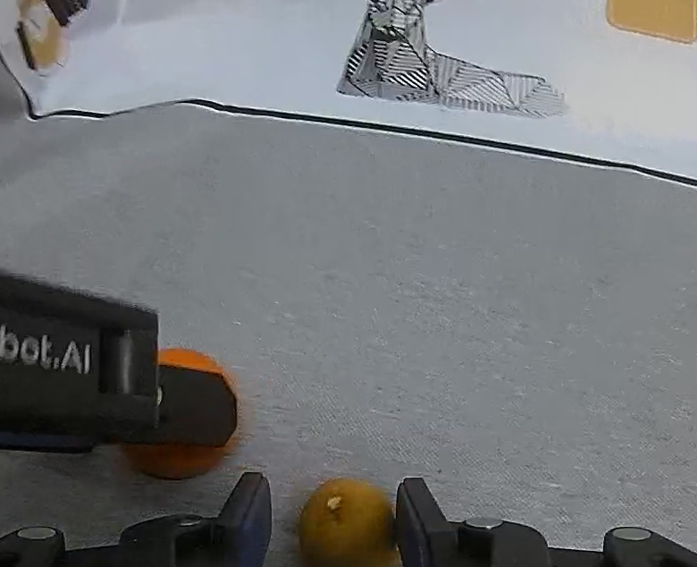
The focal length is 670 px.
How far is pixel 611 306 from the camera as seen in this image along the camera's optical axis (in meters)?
0.239

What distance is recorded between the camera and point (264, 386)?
214mm

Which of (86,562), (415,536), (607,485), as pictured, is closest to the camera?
(86,562)

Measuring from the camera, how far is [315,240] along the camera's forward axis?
26.5 centimetres

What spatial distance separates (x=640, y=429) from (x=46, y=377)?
182 millimetres

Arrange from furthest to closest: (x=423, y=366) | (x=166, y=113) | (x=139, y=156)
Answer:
(x=166, y=113), (x=139, y=156), (x=423, y=366)

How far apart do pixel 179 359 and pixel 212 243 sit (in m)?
0.085

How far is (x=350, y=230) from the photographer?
0.881 feet

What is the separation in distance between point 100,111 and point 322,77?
0.124 m

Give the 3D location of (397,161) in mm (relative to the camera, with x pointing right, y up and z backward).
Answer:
(22, 56, -304)

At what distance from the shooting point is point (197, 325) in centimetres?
23.2

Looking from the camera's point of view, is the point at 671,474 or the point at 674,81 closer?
the point at 671,474

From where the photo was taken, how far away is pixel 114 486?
0.609ft

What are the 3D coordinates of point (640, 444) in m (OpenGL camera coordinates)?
(0.094, -0.050, -0.196)

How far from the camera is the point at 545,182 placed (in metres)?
0.293

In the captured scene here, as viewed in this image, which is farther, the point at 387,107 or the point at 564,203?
the point at 387,107

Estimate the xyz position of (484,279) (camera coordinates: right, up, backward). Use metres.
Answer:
(0.051, 0.002, -0.249)

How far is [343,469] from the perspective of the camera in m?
0.193

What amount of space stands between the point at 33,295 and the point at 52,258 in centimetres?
19.2

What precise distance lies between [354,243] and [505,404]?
9.0 cm

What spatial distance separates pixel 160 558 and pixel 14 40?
1.112 feet

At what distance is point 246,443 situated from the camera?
0.652 feet

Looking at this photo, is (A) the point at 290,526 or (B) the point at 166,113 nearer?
(A) the point at 290,526
